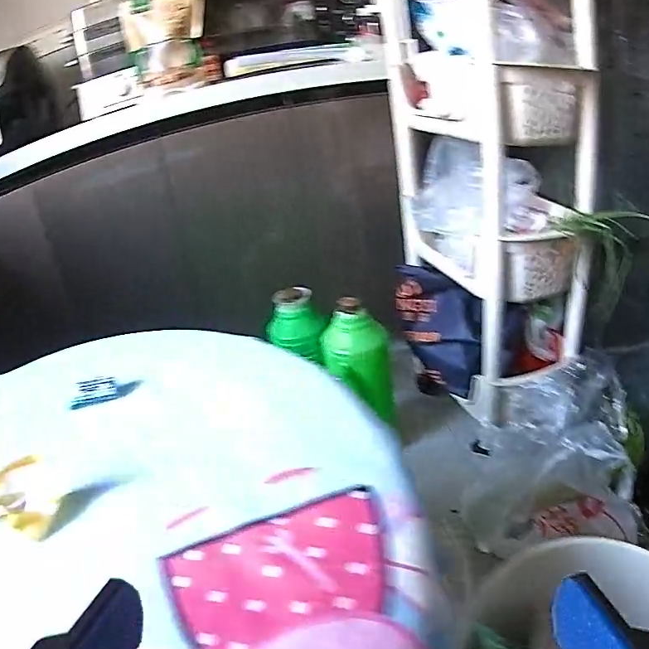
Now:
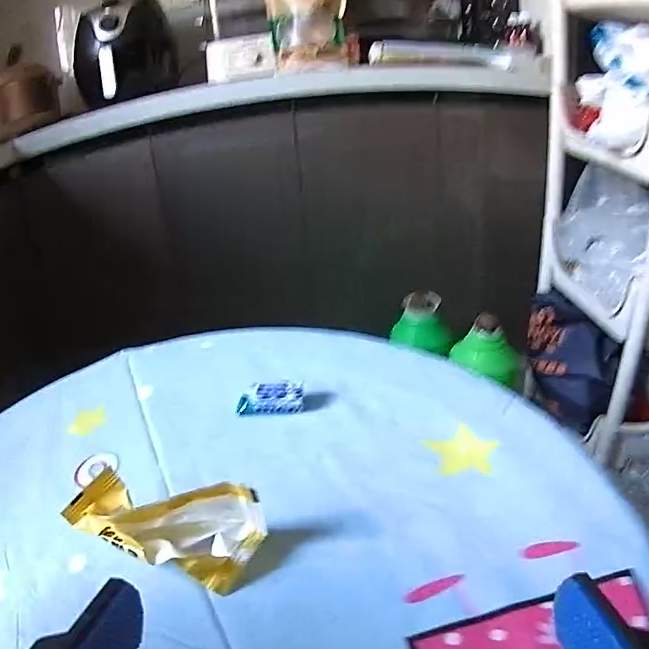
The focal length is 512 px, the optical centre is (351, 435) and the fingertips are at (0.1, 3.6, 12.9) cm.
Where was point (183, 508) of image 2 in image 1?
[7, 479]
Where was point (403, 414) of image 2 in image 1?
[193, 387]
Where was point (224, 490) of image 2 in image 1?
[29, 461]
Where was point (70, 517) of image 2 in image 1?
out of view
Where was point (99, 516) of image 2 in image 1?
out of view
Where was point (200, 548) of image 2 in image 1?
[20, 507]
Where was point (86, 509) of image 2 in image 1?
out of view
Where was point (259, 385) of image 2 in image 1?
[81, 382]
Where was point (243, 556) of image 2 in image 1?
[51, 510]
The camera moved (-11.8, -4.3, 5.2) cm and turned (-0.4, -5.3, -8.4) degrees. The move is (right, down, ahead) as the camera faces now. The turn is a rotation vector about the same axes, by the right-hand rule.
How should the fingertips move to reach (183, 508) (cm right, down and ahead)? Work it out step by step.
Match in image 1: (7, 479)
Lens distortion: too large to triangulate
Estimated depth ≈ 25.0 cm
Right of the camera ≈ -8.6 cm
Down from the camera ≈ 3.7 cm
From the fingertips = (right, down, depth) − fingertips = (-8.6, 3.7, 25.0) − (0.1, 3.6, 12.9) = (-8.7, 0.1, 12.1) cm
Is that point where the fingertips would close? no
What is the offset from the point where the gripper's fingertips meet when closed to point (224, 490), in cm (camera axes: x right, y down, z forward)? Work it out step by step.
Match in image 1: (29, 461)
Lens distortion: too large to triangulate
Estimated depth ≈ 25.3 cm
Right of the camera = (x − centre x) × depth ÷ focal length = (224 − 351) × 25.3 ÷ 512 = -6.3 cm
Down from the camera = (y − centre y) × depth ÷ focal length = (490 − 435) × 25.3 ÷ 512 = 2.7 cm
From the fingertips = (right, down, depth) − fingertips = (-6.3, 2.7, 25.3) − (0.1, 3.6, 12.9) = (-6.4, -0.9, 12.4) cm
Is that point where the fingertips would close? no
